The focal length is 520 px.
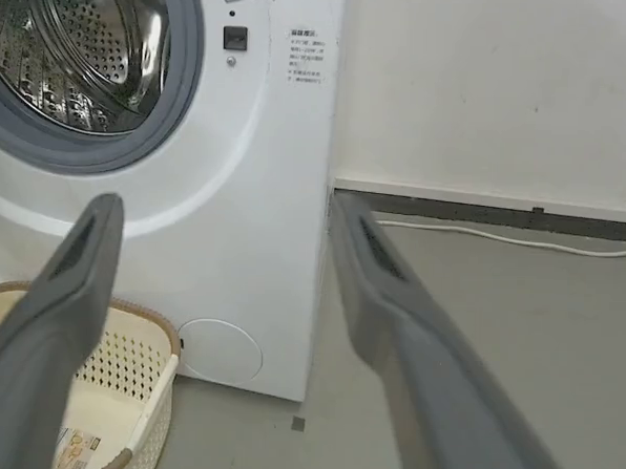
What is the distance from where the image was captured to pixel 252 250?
1.848ft

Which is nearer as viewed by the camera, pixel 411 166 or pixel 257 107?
pixel 257 107

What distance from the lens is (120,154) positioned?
0.54m

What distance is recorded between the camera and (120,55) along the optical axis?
0.85 m

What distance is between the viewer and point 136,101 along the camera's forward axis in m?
0.89

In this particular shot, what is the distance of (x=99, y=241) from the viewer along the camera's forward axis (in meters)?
0.09

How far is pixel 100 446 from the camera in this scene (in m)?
0.62

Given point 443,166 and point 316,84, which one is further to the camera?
point 443,166

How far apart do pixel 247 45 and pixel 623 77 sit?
76.8cm

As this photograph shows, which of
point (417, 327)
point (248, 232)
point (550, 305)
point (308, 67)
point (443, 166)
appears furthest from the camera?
point (443, 166)

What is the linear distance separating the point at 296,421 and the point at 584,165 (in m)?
0.72

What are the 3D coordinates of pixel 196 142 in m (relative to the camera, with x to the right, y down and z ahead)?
(-0.119, -0.096, 0.519)

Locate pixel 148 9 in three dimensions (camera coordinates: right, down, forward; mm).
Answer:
(-263, -367, 782)

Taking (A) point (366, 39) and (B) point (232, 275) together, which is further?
(A) point (366, 39)

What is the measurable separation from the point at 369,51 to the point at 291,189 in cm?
55.6

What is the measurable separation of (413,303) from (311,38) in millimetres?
387

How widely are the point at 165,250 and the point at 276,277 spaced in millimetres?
130

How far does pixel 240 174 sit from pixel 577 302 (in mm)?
698

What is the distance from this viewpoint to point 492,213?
112.4 centimetres

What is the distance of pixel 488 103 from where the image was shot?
1.00 meters

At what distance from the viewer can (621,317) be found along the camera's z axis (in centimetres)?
93.9

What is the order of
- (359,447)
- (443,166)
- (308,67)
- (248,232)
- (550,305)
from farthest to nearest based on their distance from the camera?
(443,166) > (550,305) > (359,447) > (248,232) > (308,67)

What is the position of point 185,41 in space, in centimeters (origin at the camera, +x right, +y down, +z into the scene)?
(-11.7, -18.1, 45.8)
